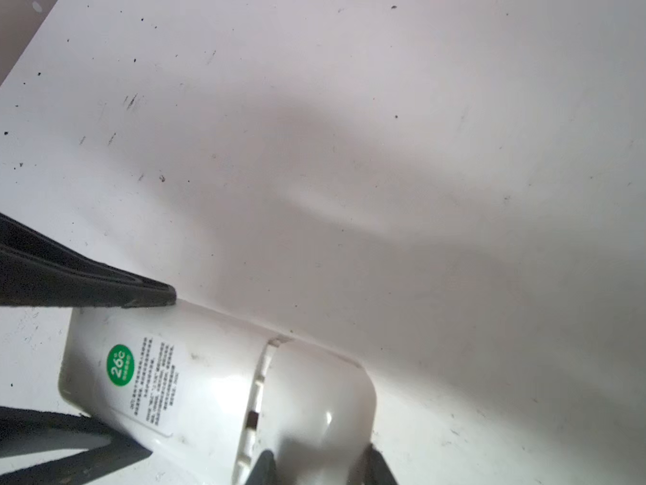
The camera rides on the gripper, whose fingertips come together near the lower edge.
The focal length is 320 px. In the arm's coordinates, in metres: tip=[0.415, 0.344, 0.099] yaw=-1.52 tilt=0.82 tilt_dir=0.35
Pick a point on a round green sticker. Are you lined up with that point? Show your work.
Round green sticker: pixel (120, 363)
Spot straight below the gripper: (318, 466)
Offset right in the image ≈ -0.079 m
Offset up in the image ≈ 0.029 m
Image right, in the arm's axes = (cos(yaw), sin(yaw)) = (cos(-1.52), sin(-1.52)) = (0.051, -0.999)
Image up, in the arm's axes = (-sin(yaw), cos(yaw)) = (0.999, 0.051)
Move = offset right * image right + offset up * image up = -0.079 * (0.051, -0.999) + 0.029 * (0.999, 0.051) = (0.025, 0.080) m
New position = tip + move = (0.415, 0.344) + (0.025, 0.080) = (0.440, 0.424) m
Distance to move = sqrt(0.025^2 + 0.080^2) = 0.084 m
Lined up (within 0.02 m)? 0.084 >= 0.02, so no
